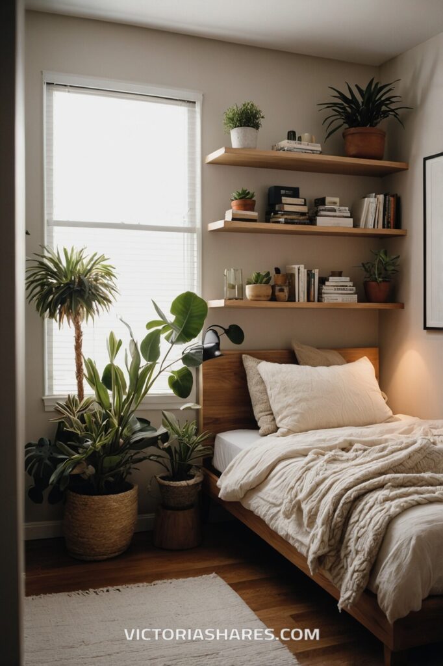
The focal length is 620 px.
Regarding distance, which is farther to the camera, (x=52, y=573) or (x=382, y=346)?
(x=382, y=346)

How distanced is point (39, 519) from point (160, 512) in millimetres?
730

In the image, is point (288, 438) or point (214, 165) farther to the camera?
point (214, 165)

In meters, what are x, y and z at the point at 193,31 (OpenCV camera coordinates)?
(-0.17, -1.83, 3.75)

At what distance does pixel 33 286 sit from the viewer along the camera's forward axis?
3.38m

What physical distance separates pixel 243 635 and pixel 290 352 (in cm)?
194

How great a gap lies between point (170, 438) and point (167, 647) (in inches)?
54.0

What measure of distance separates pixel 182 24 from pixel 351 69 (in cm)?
128

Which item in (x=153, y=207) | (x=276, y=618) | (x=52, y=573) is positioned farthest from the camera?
(x=153, y=207)

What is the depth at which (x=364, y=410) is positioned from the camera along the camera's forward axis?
358 cm

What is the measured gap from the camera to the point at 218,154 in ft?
12.0

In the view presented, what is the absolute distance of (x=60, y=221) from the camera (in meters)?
3.57

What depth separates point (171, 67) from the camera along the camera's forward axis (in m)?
3.79

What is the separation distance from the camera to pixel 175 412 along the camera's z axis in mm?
3828

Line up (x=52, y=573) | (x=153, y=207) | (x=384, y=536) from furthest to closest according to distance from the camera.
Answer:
(x=153, y=207) → (x=52, y=573) → (x=384, y=536)

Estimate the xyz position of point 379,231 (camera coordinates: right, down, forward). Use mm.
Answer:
(1024, -661, 4012)

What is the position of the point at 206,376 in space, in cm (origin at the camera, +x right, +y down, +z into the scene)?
(-9, 26, 377)

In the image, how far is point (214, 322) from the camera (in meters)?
3.91

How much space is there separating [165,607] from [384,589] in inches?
44.1

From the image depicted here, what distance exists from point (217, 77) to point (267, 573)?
2939 mm

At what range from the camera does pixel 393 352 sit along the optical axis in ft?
13.8

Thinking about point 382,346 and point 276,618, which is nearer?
point 276,618

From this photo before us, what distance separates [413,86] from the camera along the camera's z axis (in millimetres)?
3975
